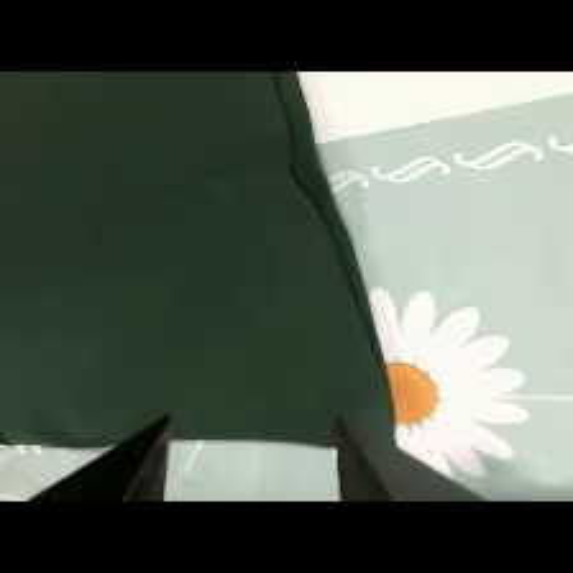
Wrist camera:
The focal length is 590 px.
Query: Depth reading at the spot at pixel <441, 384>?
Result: approximately 325 mm
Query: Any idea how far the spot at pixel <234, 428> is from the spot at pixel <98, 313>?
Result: approximately 122 mm
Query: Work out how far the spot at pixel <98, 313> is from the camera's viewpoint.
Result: approximately 399 mm
